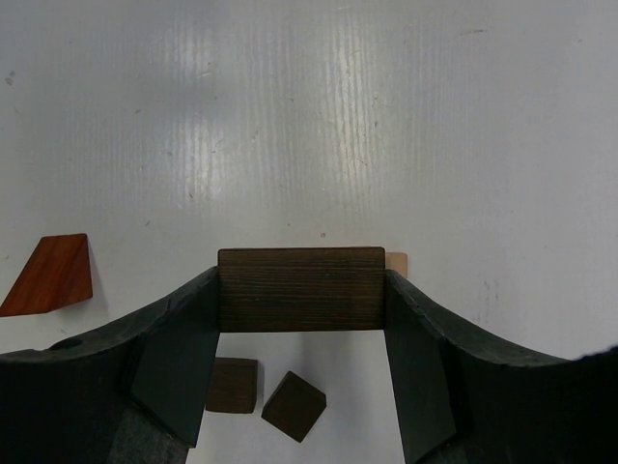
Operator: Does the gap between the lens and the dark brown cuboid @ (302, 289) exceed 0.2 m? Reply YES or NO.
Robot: NO
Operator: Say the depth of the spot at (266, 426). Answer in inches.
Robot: about 9.7 in
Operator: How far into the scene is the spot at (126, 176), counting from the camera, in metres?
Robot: about 0.242 m
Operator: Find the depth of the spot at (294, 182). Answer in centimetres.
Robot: about 24.2 cm
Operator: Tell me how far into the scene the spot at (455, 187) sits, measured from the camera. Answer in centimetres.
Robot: about 24.3 cm
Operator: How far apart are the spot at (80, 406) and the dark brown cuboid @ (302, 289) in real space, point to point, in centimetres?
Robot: about 8.2 cm
